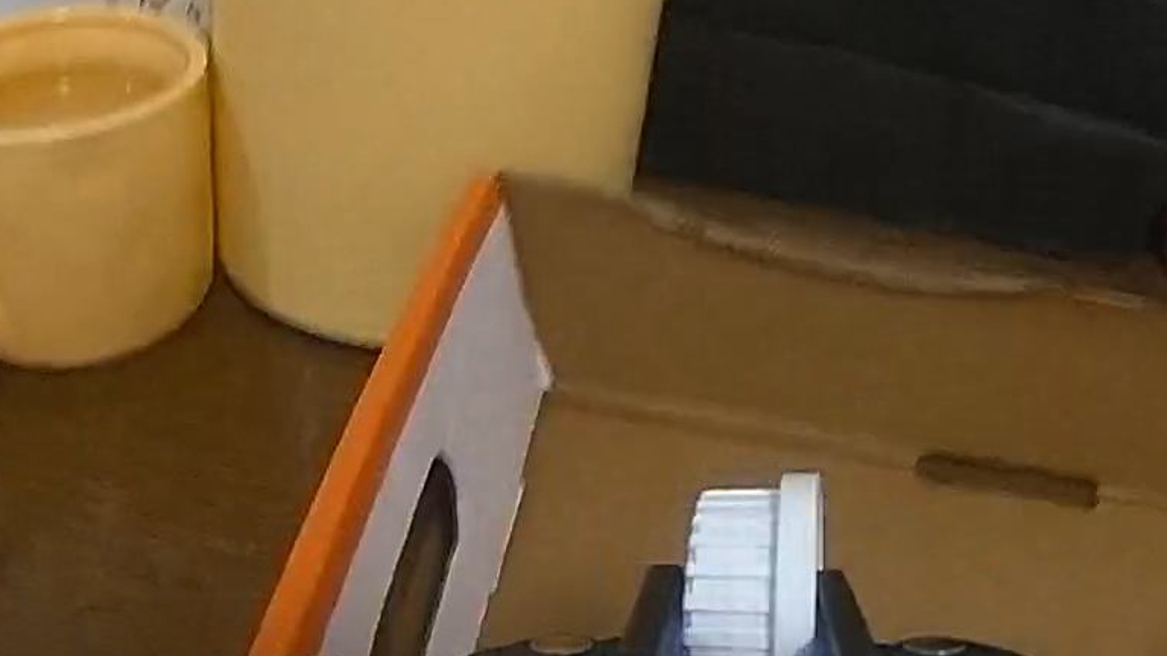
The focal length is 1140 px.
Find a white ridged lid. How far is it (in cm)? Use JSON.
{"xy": [752, 538], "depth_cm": 13.3}
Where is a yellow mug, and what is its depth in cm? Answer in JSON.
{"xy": [60, 202], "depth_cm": 26.0}
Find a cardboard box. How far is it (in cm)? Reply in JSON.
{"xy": [1106, 477], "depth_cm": 33.5}
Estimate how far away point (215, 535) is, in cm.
25.4
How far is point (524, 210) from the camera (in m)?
0.287
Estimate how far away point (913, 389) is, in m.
0.318
